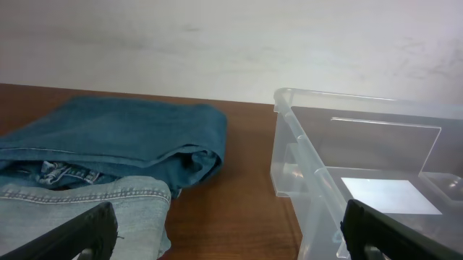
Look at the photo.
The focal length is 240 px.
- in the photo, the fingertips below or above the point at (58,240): Above.
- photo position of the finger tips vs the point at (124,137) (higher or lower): Lower.
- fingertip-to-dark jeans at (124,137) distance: 0.29 metres.
